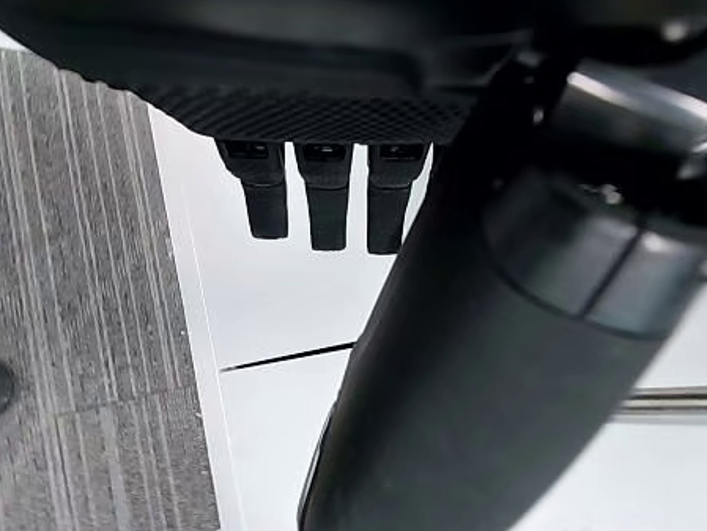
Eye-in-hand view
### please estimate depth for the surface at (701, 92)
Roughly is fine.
About 0.05 m from the camera.

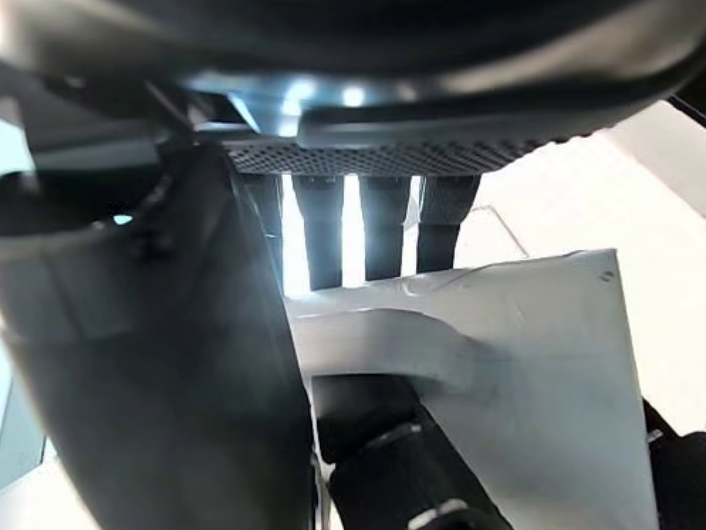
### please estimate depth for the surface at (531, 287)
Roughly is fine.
About 0.08 m from the camera.

